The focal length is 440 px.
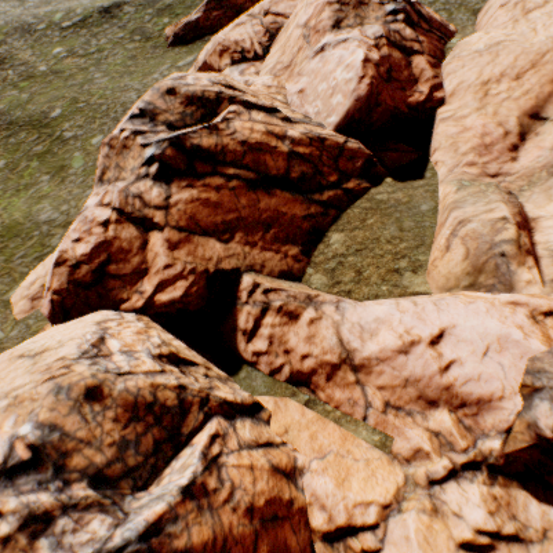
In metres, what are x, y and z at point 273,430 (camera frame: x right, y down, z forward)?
(-0.09, 5.25, 16.10)

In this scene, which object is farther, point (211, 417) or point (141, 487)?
point (211, 417)

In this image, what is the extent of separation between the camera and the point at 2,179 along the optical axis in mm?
31925

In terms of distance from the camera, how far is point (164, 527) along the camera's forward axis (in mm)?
11262

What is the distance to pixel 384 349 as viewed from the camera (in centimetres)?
1622

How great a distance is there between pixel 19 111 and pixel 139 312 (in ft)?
99.7

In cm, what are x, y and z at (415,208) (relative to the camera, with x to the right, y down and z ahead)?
(668, -331, 2083)

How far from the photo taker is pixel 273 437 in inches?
620

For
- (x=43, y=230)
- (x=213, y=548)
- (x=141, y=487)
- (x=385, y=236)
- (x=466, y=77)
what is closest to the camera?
(x=213, y=548)

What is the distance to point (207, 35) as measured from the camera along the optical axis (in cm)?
4120

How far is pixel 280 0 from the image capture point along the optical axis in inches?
1426

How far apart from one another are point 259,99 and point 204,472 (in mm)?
18374

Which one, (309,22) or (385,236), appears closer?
(385,236)

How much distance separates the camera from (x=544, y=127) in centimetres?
2043

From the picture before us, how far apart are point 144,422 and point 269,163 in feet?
41.9

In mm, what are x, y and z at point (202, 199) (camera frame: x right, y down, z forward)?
(-3352, -3550, 19641)

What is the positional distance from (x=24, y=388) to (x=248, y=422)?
6972 mm

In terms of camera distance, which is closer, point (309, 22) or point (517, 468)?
point (517, 468)

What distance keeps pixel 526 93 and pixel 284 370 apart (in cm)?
1826

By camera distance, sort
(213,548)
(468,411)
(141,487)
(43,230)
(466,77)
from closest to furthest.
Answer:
(213,548)
(141,487)
(468,411)
(466,77)
(43,230)

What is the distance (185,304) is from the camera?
1852cm

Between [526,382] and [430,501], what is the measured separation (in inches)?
173

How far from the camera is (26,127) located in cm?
3568
